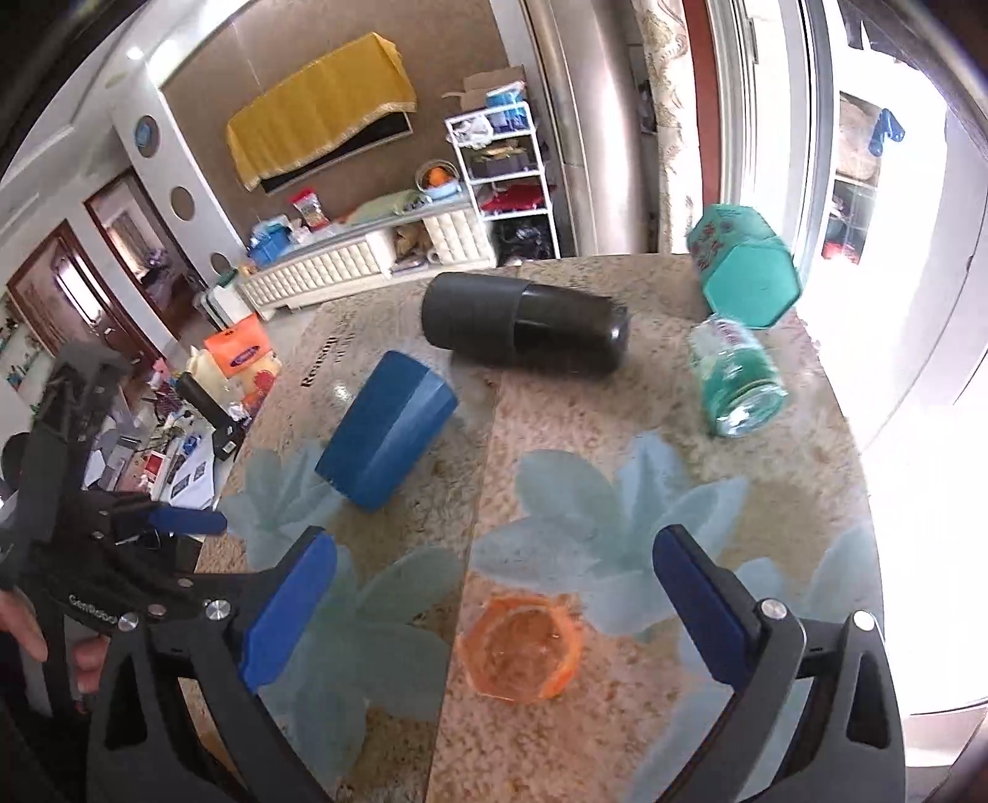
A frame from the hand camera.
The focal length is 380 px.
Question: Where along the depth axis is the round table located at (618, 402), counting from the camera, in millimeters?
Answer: It's about 300 mm away.

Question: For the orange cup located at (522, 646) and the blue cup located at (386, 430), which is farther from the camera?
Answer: That would be the blue cup.

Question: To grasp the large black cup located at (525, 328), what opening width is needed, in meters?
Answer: Around 0.077 m, I'd say.

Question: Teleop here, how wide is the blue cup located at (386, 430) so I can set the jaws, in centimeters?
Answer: Approximately 6.9 cm.

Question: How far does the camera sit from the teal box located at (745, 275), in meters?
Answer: About 0.264 m from the camera.

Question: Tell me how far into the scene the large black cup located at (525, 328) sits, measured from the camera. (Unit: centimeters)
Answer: 29.4 cm, roughly.

